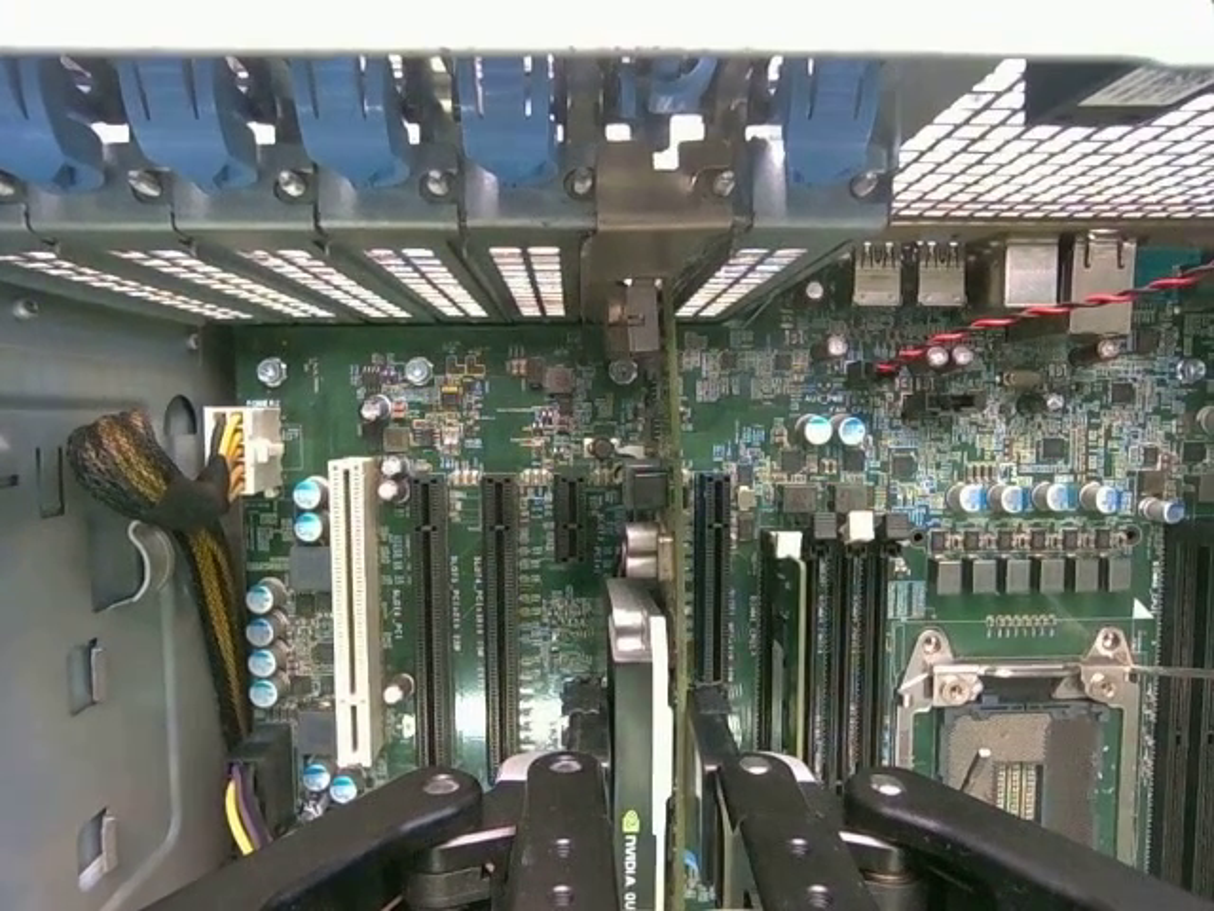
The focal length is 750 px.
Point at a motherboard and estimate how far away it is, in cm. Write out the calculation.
Location: (920, 574)
Endpoints: (246, 525), (1163, 577)
Size in the image = sqrt((1163 - 246)**2 + (577 - 525)**2) = 918 px
True size ~ 27.7 cm
Distance from the camera = focal length * true size / size in the image = 750 * 27.7 / 918 = 22.6 cm
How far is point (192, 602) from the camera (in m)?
0.20
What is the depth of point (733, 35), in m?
0.07
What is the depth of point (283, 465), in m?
0.22
